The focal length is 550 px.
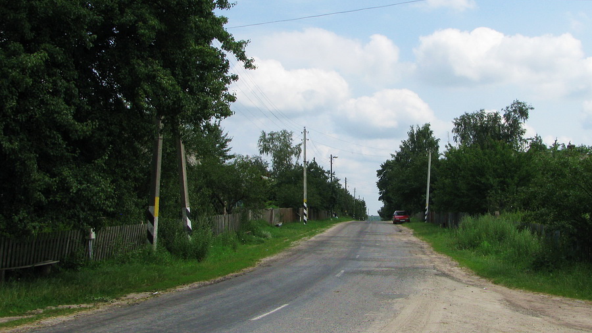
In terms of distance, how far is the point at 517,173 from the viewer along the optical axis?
111ft

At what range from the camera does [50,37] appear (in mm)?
12770

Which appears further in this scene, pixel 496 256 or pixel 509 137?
pixel 509 137

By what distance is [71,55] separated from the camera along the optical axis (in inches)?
526

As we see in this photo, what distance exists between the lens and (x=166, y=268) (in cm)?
1866

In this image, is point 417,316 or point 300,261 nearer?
point 417,316

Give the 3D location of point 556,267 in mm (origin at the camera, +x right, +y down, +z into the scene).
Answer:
(7951, 3079, 16638)

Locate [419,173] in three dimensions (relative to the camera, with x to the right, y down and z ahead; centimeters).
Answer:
(1473, 82, 6547)

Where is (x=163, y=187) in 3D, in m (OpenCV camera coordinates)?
(-5.86, 0.94, 24.86)

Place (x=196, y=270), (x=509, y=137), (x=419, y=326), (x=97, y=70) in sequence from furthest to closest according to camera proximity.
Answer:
(x=509, y=137), (x=196, y=270), (x=97, y=70), (x=419, y=326)

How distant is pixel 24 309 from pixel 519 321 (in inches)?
376

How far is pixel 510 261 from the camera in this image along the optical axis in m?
19.5

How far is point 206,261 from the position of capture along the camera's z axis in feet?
70.4

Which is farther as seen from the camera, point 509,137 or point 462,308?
point 509,137

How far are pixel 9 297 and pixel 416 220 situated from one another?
69.7m

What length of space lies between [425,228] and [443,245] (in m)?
20.5

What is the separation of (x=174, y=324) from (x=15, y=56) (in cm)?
615

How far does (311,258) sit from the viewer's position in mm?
23022

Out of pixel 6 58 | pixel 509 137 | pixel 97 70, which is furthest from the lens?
pixel 509 137

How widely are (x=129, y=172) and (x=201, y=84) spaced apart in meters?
3.17

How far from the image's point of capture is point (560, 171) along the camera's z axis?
16067 millimetres

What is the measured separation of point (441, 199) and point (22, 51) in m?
37.1

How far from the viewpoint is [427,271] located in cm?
1858
